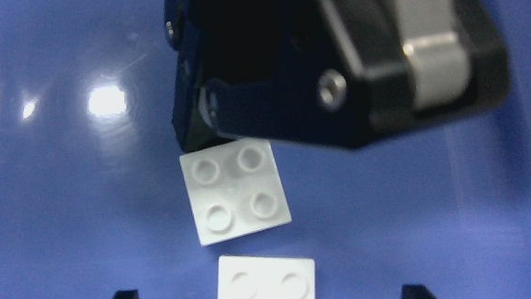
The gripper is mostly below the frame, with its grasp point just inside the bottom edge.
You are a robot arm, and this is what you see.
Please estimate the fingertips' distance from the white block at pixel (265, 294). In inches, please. 0.9
